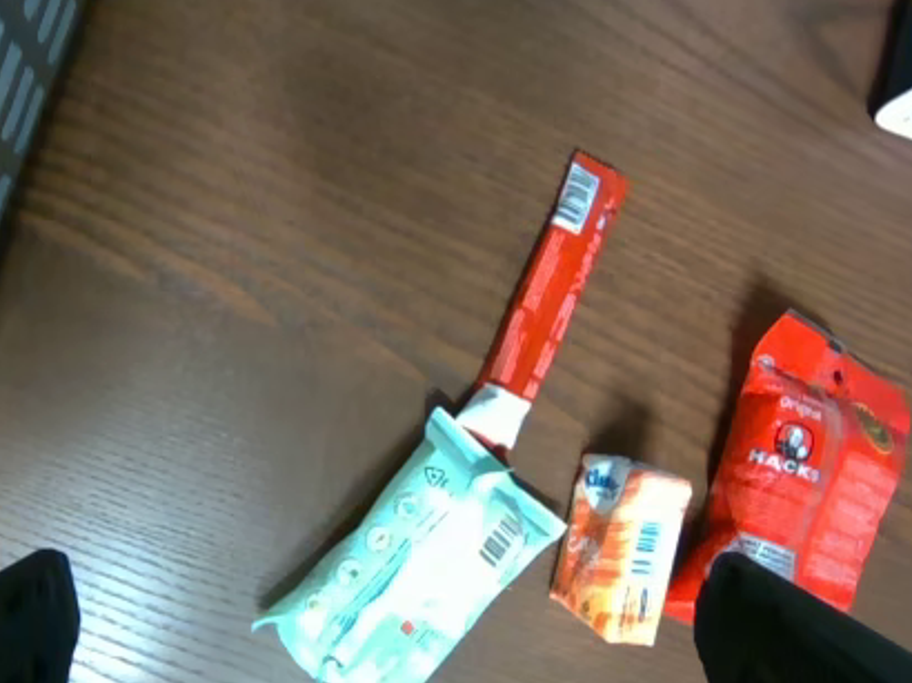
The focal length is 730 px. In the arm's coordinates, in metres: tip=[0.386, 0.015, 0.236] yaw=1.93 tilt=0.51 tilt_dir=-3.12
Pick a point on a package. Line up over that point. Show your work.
Package: pixel (813, 457)
Where the gripper would land: (281, 421)
Gap right in the picture ≈ 0.241 m
Gap up in the picture ≈ -0.013 m
Picture right, in the arm's axes = (cos(yaw), sin(yaw)) = (cos(1.93), sin(1.93)) = (-0.352, 0.936)
Picture up, in the arm's axes = (-sin(yaw), cos(yaw)) = (-0.936, -0.352)
Move = gap right × picture right + gap up × picture up = 0.241 × (-0.352, 0.936) + (-0.013) × (-0.936, -0.352) = (-0.073, 0.230) m
Target = tip + move = (0.386, 0.015) + (-0.073, 0.230) = (0.313, 0.245) m
Length of the move = √((-0.073)² + 0.230²) = 0.241 m
Lined up before moving (within 0.02 m)? 0.241 ≥ 0.02, so no
